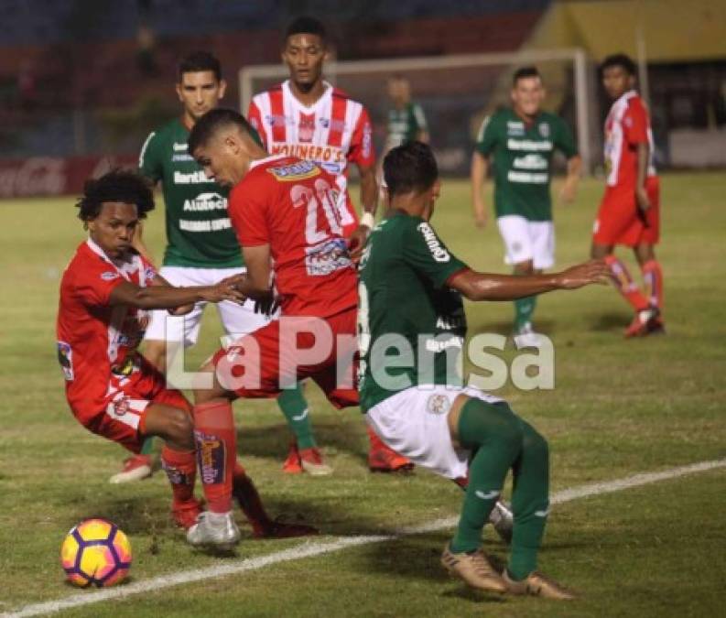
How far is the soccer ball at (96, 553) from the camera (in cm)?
1219.5
